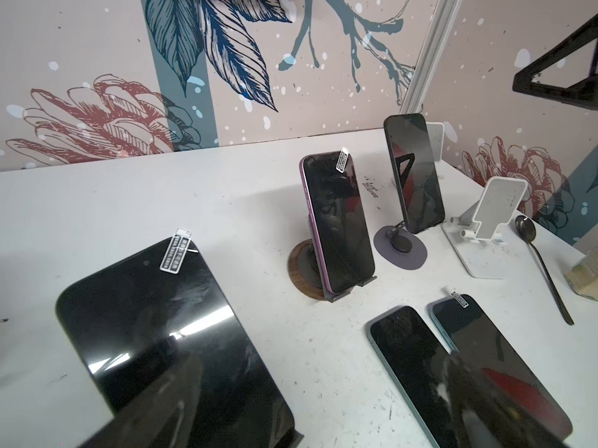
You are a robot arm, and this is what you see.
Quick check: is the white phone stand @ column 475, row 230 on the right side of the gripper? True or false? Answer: true
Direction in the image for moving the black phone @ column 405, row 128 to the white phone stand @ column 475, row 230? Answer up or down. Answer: down
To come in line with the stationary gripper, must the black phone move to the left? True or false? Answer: true
